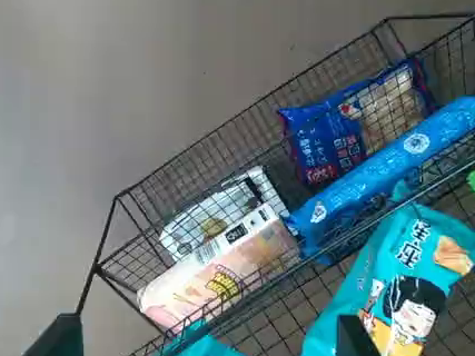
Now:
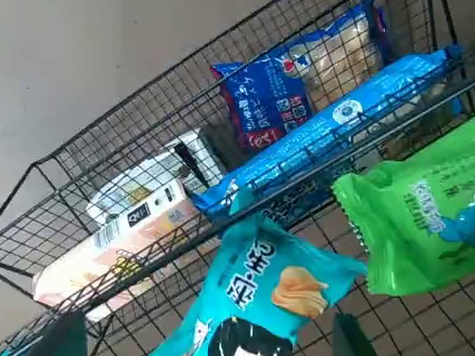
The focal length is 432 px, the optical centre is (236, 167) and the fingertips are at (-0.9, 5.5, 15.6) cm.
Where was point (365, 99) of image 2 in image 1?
[430, 132]
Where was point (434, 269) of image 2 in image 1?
out of view
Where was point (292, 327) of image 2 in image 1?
[449, 281]
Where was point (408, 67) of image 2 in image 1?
[464, 106]
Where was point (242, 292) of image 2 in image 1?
[411, 255]
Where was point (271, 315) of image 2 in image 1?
[434, 272]
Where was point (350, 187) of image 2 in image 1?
out of view
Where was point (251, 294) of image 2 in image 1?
[418, 256]
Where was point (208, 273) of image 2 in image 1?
[381, 243]
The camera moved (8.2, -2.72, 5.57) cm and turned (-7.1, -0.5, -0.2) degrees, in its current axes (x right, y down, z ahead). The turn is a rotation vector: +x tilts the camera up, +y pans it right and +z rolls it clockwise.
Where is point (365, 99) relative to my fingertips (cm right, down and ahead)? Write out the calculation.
Match in image 1: (430, 132)
Lens distortion: small
With the camera's turn undone = (430, 132) rotated by (7.1, 0.5, 0.2) degrees = (438, 78)
Parallax in x = 438 - 365 = 73 px
Pixels from centre = 438 - 236 = 202 px
Depth = (focal length × move right - pixels from centre × move ahead) / parallax = (432 × 8.2 - 202 × 5.57) / 73 = (3542.4 - 1125.14) / 73 = 2417.26 / 73 = 33.1 cm
Right of the camera = (x - centre x) × depth / focal length = (365 - 236) × 33.1 / 432 = 9.9 cm
Down from the camera = (y - centre y) × depth / focal length = (99 - 167) × 33.1 / 432 = -5.2 cm
Offset = (right, down, depth) - fingertips = (9.9, -5.2, 33.1) - (-0.9, 5.5, 15.6) = (10.8, -10.7, 17.5) cm
If I closed now, would that point be between the fingertips? no
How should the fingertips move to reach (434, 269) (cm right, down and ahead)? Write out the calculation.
Match in image 1: out of view, so can't triangulate
Estimated depth ≈ 15.5 cm
Right of the camera = (x - centre x) × depth / focal length = (434 - 236) × 15.5 / 432 = 7.1 cm
Down from the camera = (y - centre y) × depth / focal length = (269 - 167) × 15.5 / 432 = 3.7 cm
Offset = (right, down, depth) - fingertips = (7.1, 3.7, 15.5) - (-0.9, 5.5, 15.6) = (8.0, -1.8, -0.1) cm
If I closed now, would that point be between the fingertips? no
